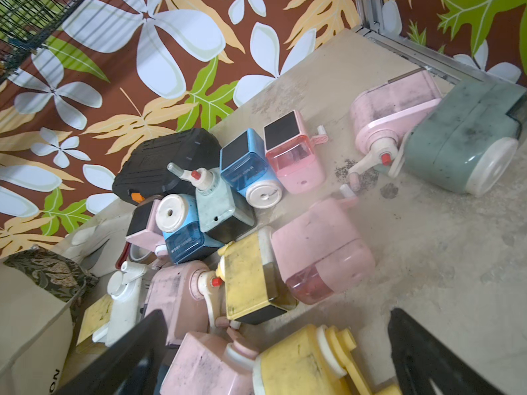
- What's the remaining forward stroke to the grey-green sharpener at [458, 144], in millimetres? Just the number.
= 120
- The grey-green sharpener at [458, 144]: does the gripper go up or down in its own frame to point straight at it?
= up
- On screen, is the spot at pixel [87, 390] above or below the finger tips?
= below
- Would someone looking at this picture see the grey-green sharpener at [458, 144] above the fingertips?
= yes
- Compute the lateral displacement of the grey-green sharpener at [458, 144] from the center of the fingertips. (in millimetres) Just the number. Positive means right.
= 149
